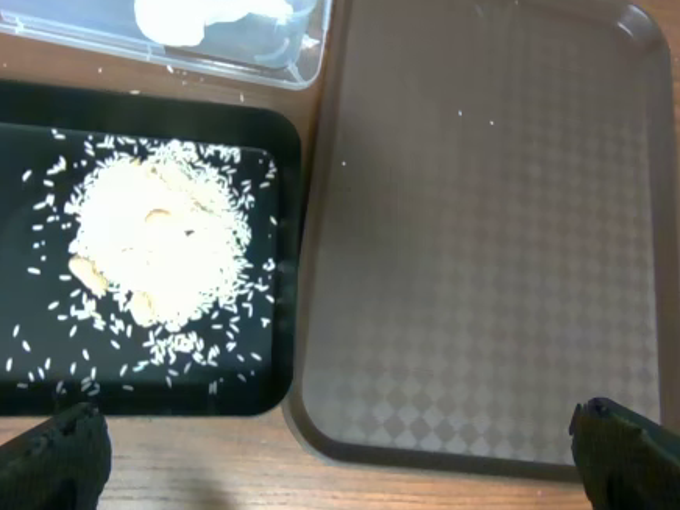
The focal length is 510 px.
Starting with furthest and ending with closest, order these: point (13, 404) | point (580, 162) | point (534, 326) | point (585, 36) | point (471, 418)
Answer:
point (585, 36), point (580, 162), point (534, 326), point (471, 418), point (13, 404)

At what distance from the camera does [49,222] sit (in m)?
0.310

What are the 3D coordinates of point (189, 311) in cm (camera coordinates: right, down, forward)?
(-9.4, 3.5, 31.7)

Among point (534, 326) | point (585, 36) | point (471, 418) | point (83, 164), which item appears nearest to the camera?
point (83, 164)

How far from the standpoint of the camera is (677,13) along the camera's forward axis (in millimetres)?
476

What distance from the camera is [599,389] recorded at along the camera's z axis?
0.371 metres

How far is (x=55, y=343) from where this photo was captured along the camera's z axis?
0.296 metres

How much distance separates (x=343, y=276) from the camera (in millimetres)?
346

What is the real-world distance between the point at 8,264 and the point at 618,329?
42.3 centimetres

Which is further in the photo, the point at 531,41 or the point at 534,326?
the point at 531,41

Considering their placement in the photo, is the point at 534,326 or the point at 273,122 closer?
the point at 273,122

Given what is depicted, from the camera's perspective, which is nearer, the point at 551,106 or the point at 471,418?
the point at 471,418

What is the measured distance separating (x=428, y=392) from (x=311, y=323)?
0.092 metres

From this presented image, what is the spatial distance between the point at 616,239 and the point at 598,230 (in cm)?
1.8

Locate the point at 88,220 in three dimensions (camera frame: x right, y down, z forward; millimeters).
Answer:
(-157, -21, 313)

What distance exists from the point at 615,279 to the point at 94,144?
1.286 feet

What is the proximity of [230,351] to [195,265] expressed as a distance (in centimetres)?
5.8

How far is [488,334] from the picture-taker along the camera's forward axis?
0.361 meters

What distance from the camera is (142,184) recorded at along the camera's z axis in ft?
1.061

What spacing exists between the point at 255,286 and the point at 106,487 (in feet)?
0.472

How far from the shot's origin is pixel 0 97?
298mm

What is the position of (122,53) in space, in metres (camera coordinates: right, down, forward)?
(-0.150, -0.139, 0.345)

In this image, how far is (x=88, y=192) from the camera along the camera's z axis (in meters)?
0.318
